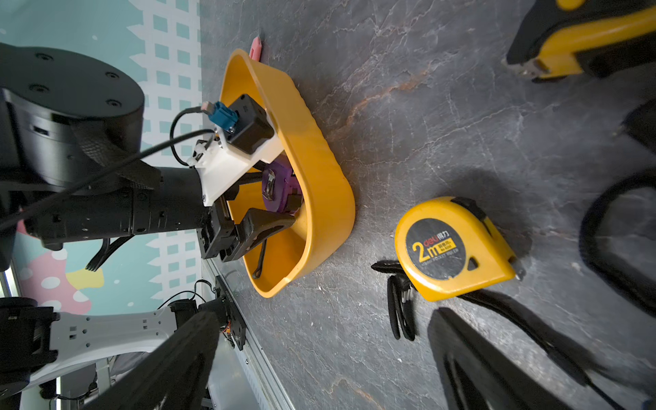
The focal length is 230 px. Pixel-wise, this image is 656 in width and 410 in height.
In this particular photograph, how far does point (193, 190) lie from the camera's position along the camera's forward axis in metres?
0.22

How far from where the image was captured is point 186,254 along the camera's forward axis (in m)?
0.79

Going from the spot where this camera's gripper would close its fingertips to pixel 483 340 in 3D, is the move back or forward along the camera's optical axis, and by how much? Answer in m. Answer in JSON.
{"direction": "back", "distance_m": 0.025}

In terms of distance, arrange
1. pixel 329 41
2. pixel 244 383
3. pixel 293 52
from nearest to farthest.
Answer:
pixel 329 41
pixel 293 52
pixel 244 383

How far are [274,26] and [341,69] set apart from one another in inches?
6.24

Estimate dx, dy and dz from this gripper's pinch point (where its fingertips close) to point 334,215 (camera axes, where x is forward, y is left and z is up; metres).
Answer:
(0.101, -0.009, 0.037)

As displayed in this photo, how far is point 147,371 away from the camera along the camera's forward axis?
0.196 ft

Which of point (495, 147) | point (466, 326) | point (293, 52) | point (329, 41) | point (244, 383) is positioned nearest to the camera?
point (466, 326)

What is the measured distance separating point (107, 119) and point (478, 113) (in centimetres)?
22.6

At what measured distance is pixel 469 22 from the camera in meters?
0.14

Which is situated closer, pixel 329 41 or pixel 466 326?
pixel 466 326

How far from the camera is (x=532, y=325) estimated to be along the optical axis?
0.13 meters

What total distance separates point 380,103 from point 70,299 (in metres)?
0.92

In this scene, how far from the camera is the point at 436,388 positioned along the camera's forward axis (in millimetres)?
175

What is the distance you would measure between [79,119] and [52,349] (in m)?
0.35

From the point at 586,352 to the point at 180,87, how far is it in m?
0.84

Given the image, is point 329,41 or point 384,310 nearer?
point 384,310

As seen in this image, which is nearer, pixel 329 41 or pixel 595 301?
pixel 595 301

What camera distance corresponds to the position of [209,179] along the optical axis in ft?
0.72

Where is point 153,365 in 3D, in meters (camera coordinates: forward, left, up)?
(0.062, 0.046, -0.042)

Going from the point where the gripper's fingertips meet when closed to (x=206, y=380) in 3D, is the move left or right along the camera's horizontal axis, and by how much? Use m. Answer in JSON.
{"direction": "left", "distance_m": 0.045}

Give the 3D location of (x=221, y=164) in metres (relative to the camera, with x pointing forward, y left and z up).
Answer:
(0.211, 0.094, 0.029)

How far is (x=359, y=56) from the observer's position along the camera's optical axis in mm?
204

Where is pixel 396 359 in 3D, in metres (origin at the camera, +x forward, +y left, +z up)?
(0.200, -0.064, -0.131)

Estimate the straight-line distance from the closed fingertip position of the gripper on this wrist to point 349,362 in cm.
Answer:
19.2

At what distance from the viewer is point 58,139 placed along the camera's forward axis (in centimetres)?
13.9

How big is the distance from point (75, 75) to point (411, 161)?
0.23 meters
